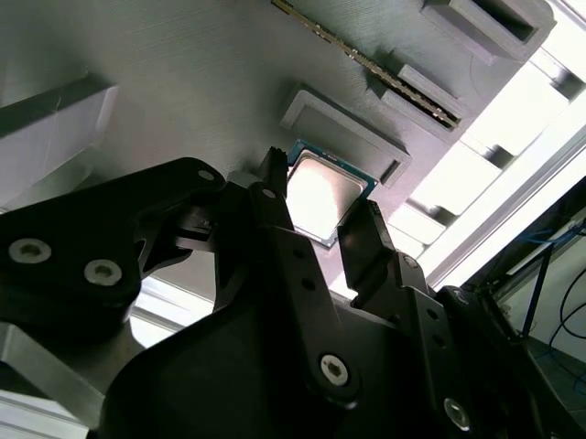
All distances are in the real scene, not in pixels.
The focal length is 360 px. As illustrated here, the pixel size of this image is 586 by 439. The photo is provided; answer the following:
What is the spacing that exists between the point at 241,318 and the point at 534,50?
135 millimetres

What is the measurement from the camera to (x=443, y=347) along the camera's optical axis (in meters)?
0.083

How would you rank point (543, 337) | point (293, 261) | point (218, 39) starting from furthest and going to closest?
point (543, 337), point (218, 39), point (293, 261)

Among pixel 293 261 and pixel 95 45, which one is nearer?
pixel 293 261

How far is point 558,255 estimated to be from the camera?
42.31 inches

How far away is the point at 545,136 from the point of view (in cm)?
17.0

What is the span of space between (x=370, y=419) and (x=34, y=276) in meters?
0.063

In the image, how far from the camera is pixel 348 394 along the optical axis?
0.200 ft

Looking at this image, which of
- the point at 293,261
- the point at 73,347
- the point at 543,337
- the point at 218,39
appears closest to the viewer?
the point at 73,347

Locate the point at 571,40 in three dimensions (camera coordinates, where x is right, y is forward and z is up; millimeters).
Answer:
(116, 149, 73)

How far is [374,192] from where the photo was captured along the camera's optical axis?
0.585 ft

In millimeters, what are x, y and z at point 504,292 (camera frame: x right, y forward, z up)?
(706, 1197, -250)

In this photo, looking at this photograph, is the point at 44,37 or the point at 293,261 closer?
the point at 293,261

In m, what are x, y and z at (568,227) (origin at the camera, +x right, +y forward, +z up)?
(0.690, 0.896, -0.025)

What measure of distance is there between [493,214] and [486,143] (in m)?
0.043

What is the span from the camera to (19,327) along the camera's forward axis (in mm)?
60

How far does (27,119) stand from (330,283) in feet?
0.532

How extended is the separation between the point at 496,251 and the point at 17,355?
216 mm

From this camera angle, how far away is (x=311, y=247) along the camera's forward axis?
0.309 feet

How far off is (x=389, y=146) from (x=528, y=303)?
1.269 m

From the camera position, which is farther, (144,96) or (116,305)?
(144,96)

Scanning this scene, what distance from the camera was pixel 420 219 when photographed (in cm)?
19.6

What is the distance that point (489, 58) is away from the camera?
0.145m
